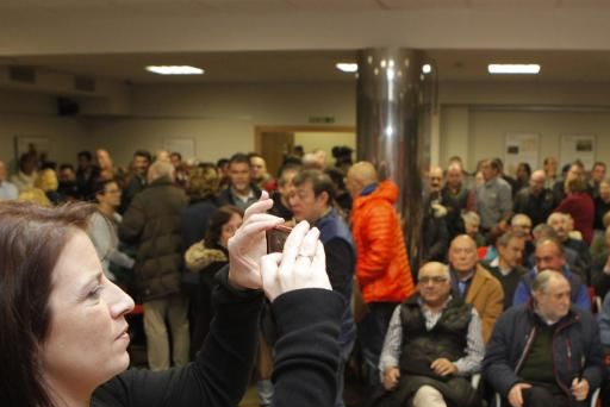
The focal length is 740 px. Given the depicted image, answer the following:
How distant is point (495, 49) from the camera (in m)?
6.31

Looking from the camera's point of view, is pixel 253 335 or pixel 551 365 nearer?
pixel 253 335

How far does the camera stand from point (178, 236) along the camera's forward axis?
4992 mm

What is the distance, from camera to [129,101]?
42.9 feet

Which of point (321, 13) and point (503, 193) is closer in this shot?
point (321, 13)

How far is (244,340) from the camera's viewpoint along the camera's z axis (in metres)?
1.19

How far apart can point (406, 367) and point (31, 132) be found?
10397 mm

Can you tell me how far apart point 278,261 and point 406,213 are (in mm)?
5502

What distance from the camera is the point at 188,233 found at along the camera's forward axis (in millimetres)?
4974

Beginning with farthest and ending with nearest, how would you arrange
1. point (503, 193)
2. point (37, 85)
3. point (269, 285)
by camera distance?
point (37, 85) → point (503, 193) → point (269, 285)

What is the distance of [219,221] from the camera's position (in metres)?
4.02

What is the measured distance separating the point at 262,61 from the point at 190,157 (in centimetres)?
413

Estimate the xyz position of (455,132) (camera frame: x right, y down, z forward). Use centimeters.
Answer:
(242, -113, 1185)

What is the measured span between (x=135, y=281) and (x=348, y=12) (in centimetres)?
290

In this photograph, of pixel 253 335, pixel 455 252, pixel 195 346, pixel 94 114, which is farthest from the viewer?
pixel 94 114

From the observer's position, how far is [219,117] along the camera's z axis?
12.7 m

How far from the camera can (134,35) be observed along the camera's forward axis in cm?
721

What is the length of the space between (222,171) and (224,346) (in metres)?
6.86

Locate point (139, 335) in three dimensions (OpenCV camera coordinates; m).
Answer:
(-1.39, 1.12, 6.43)

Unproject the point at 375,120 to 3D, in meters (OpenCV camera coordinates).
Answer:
(0.61, -0.69, 6.34)

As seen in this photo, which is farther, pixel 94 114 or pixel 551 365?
pixel 94 114

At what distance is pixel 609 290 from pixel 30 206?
14.3ft

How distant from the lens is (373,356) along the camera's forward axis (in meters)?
4.29
